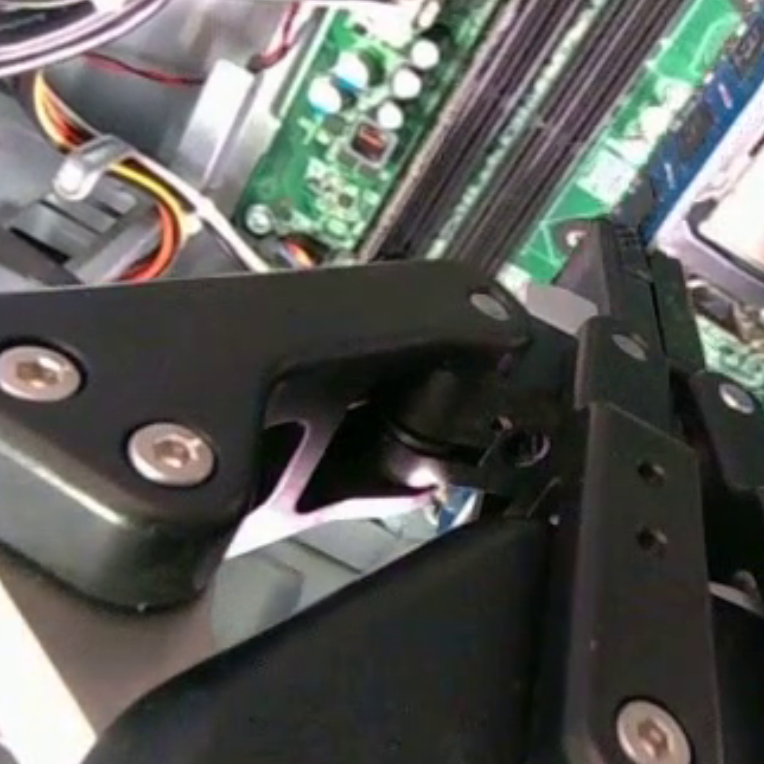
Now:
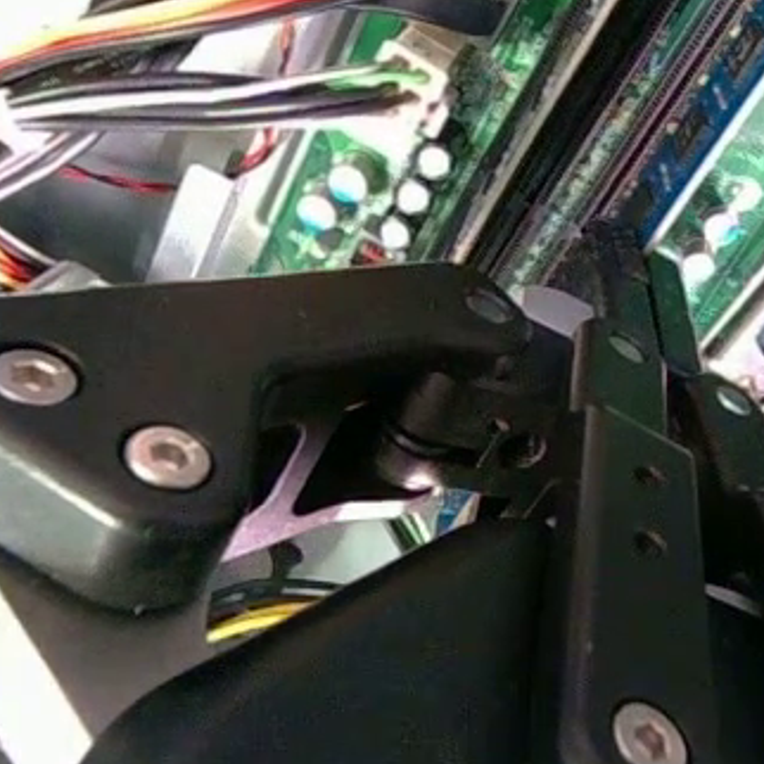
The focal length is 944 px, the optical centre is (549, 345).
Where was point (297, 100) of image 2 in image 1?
out of view
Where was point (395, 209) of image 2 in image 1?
[390, 97]
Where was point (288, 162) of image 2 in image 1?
[302, 57]
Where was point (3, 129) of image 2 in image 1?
out of view
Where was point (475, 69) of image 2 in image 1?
out of view
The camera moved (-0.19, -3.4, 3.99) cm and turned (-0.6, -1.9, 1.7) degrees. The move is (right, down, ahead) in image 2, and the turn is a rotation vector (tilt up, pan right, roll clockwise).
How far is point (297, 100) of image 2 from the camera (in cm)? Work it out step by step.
Same point in image 1: out of view, so can't triangulate
Depth by eye ≈ 14.1 cm
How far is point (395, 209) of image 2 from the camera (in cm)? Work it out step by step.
Same point in image 1: (390, 97)
Lens distortion: small
Without the rotation = (390, 97) rotated by (0.6, 1.9, -1.7) degrees = (414, 92)
Parallax in y = 92 - 209 = -117 px
Pixels from centre = 92 - 345 = -253 px
Depth = (focal length * move down - pixels from centre * move ahead) / parallax = (944 * (-3.4) - (-253) * 3.99) / (-117) = (-3209.6 - (-1009.47)) / (-117) = -2200.13 / (-117) = 18.8 cm
